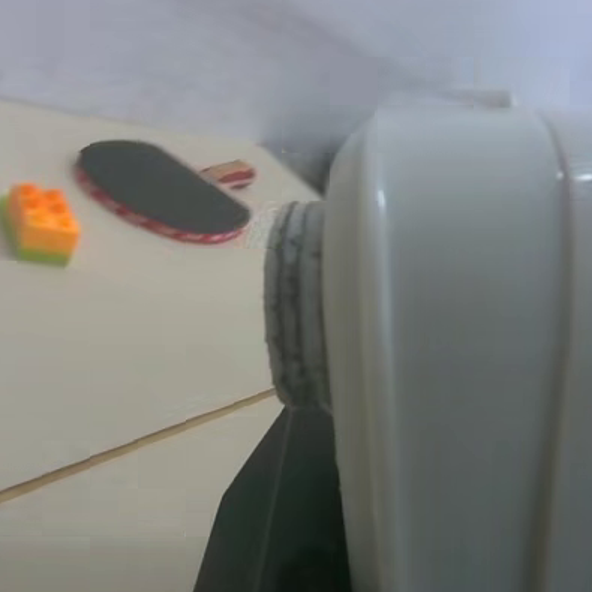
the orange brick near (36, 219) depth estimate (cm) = 32.9
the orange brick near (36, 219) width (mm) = 36
